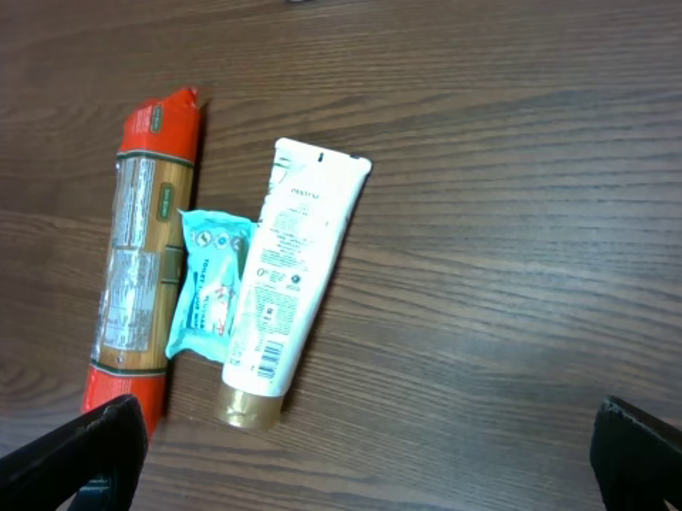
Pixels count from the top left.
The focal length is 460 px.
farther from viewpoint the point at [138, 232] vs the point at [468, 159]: The point at [138, 232].
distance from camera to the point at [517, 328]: 30 cm.
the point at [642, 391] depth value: 26 cm.
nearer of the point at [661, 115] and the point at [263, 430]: The point at [661, 115].
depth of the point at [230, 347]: 34 cm.
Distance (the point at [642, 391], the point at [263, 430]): 27 cm.
